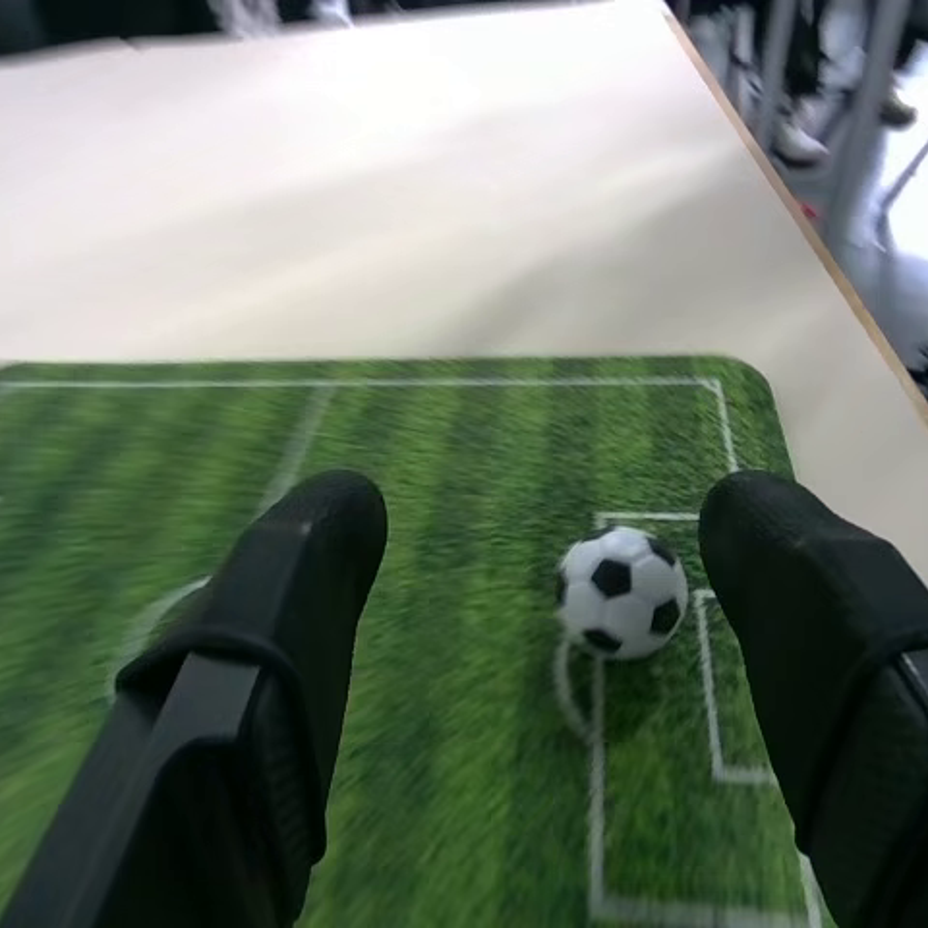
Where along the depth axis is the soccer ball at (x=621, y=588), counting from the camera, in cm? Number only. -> 13.6
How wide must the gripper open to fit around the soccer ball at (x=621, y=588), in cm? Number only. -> 2.4
